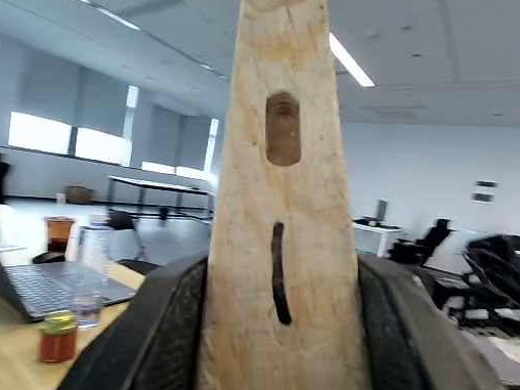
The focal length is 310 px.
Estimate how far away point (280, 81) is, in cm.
9.4
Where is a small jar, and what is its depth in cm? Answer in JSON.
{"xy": [58, 329], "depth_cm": 47.3}
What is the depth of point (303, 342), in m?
0.074
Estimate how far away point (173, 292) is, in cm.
6.7
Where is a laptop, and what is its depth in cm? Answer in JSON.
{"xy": [36, 290], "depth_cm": 66.3}
